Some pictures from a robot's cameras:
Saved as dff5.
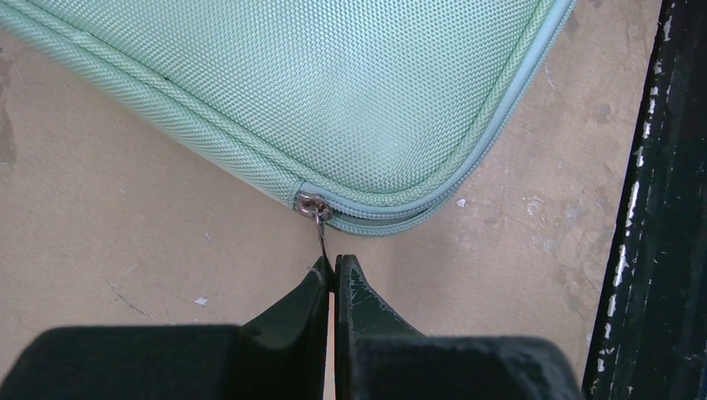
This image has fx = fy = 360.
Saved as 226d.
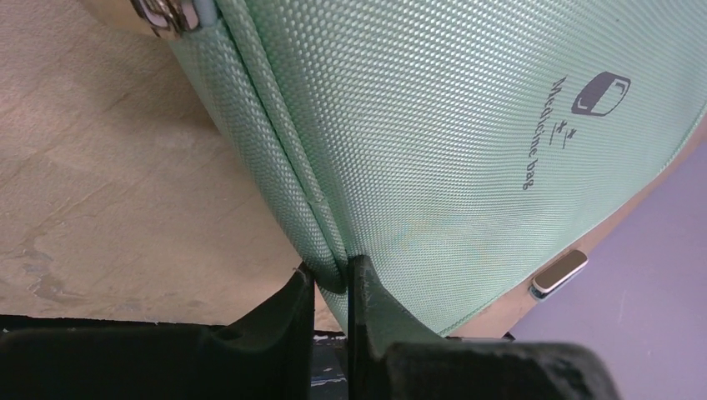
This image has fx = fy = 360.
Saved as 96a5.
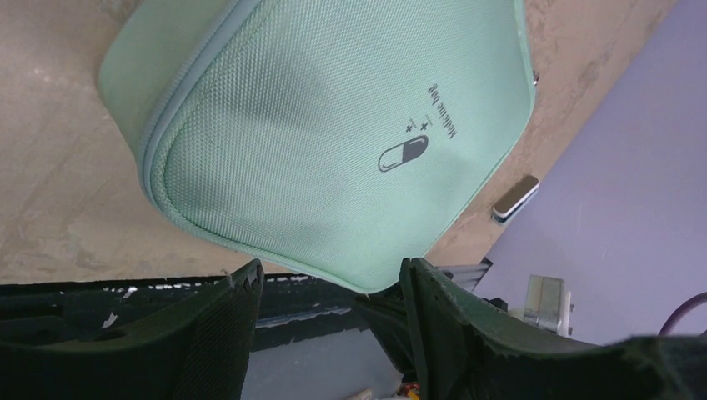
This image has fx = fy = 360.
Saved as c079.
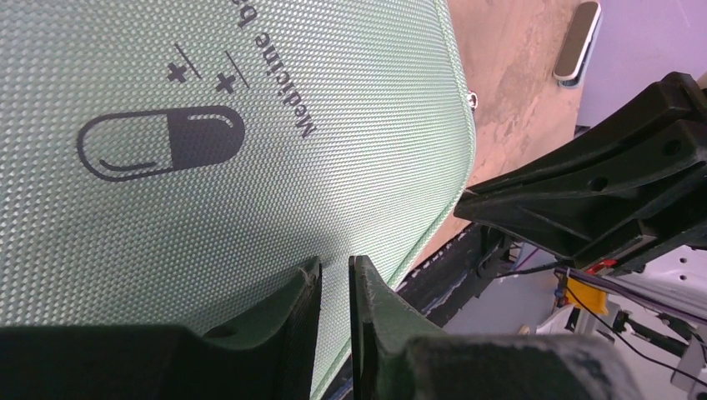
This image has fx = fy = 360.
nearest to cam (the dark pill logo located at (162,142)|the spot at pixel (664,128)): the dark pill logo located at (162,142)
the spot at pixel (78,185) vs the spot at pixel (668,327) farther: the spot at pixel (668,327)
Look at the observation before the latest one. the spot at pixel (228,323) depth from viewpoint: 10.2 centimeters
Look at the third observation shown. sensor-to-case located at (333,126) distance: 18.5 centimeters
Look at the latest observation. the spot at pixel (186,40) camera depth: 9.4 centimeters
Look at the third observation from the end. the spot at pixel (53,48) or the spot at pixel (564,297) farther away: the spot at pixel (564,297)
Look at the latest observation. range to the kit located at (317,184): 13.6 centimeters
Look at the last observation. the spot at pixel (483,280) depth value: 49.7 centimeters
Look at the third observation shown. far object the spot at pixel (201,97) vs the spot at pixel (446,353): the spot at pixel (201,97)
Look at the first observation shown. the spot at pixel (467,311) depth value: 21.2 centimeters
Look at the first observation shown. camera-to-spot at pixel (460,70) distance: 15.7 centimeters
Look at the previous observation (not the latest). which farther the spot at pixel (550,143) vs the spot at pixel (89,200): the spot at pixel (550,143)
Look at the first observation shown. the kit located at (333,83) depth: 15.3 centimeters
